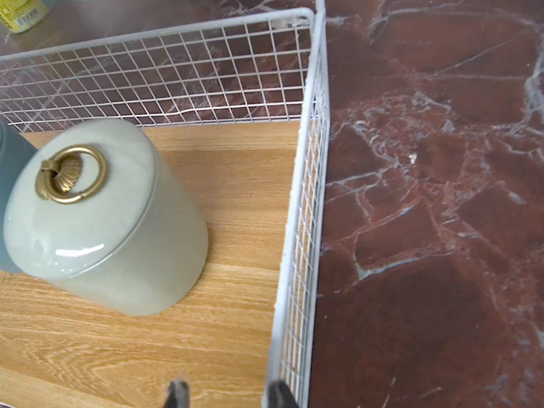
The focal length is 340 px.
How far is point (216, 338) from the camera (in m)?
0.179
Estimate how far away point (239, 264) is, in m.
0.192
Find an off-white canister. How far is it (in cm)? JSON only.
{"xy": [105, 221], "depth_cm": 13.7}
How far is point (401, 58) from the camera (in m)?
0.242
